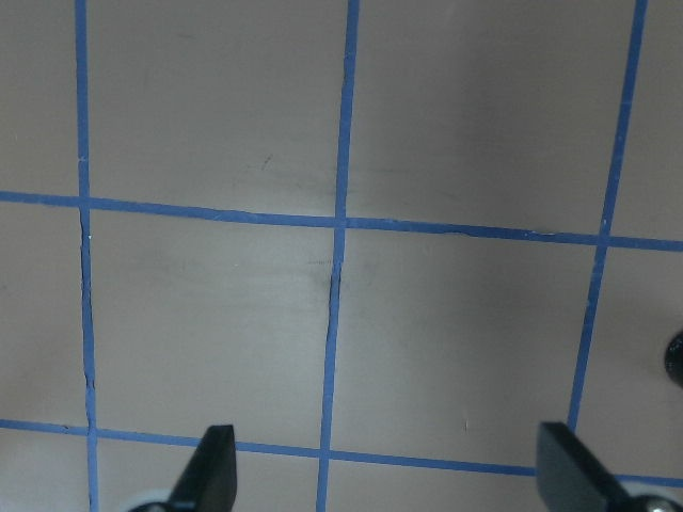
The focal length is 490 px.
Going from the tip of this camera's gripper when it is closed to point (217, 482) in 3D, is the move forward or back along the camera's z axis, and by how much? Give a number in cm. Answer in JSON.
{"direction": "back", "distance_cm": 3.5}

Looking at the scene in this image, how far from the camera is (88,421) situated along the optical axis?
1.665 ft

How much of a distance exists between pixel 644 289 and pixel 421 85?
0.28 metres

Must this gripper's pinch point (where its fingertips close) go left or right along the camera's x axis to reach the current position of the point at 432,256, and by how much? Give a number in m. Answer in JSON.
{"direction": "right", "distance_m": 0.069}

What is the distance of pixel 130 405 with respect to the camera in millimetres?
502

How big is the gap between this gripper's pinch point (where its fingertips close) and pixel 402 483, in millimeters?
390

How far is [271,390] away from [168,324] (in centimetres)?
12.1

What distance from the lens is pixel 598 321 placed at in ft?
1.52

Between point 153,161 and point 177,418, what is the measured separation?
257 millimetres

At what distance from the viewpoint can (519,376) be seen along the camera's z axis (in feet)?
1.57

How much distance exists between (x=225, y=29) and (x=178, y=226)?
0.595ft

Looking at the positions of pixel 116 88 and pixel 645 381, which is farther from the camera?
pixel 645 381

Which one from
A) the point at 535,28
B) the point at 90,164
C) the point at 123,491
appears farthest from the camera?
the point at 123,491

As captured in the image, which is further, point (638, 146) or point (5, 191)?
point (5, 191)

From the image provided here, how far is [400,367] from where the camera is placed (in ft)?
1.58

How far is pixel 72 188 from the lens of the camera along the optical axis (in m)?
0.46

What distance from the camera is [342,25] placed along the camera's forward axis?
42.4 centimetres

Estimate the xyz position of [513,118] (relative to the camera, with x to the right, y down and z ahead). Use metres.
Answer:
(0.147, -0.119, 0.433)

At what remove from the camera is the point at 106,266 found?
474 mm

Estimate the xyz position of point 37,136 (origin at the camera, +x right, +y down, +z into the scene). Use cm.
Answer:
(-28.4, -11.0, 45.3)

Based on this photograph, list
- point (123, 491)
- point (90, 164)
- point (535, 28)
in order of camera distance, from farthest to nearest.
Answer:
point (123, 491) > point (90, 164) > point (535, 28)

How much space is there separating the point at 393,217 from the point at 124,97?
10.46 inches

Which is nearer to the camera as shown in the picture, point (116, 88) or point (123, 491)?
point (116, 88)

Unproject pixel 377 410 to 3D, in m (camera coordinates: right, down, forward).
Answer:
(0.031, 0.154, 0.491)

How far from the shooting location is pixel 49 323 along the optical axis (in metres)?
0.49

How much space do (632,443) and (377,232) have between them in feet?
1.08

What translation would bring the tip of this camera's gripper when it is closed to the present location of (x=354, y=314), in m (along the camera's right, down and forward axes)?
(-0.004, -0.002, 0.312)
